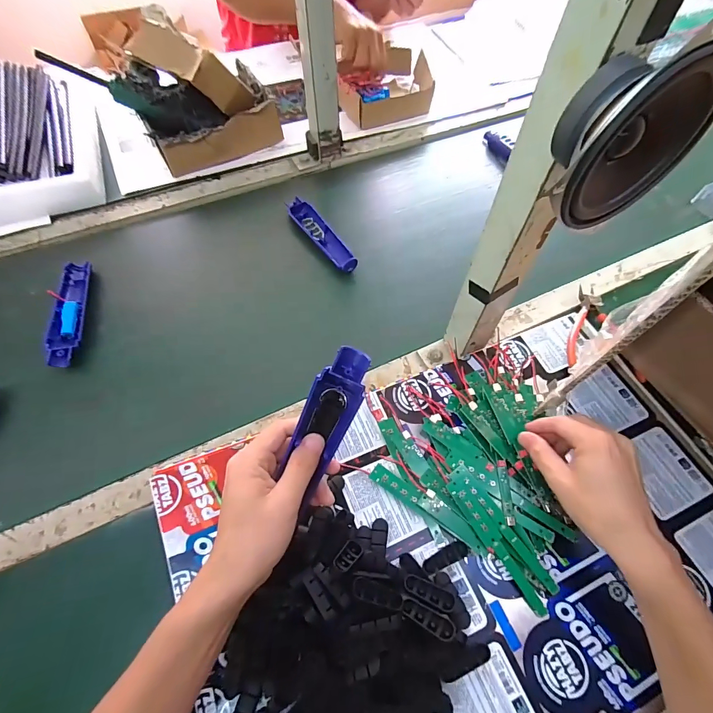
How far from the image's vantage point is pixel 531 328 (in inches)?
19.76

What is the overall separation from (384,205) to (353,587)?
57.4 cm

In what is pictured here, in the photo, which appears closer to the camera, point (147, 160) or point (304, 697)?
point (304, 697)

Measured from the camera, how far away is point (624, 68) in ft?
0.641

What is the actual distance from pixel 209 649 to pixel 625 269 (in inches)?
26.94

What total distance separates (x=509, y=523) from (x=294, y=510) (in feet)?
0.704

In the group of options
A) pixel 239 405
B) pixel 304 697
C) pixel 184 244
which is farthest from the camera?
pixel 239 405

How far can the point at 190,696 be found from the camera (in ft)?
0.869

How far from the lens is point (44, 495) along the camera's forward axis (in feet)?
1.797

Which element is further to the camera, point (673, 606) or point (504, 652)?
point (504, 652)

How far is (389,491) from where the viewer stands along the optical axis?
0.389 meters

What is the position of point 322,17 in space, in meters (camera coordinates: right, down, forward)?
(-0.043, -0.451, 0.526)

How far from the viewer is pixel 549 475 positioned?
327mm

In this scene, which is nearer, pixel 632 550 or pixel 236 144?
pixel 632 550

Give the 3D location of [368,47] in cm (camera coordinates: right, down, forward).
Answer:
(2.5, -55.6, 70.6)

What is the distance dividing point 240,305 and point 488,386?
44.7 cm

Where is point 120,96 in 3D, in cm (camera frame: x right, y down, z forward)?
(-35.6, -39.3, 61.4)

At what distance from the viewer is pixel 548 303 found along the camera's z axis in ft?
1.739

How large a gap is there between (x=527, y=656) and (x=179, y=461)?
38.0cm

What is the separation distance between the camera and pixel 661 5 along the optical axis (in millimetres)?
190

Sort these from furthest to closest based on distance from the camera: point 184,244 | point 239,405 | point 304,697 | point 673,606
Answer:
point 239,405
point 184,244
point 304,697
point 673,606

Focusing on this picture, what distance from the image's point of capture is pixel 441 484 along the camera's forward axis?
38.5 centimetres

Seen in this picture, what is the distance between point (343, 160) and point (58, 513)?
66.3 centimetres
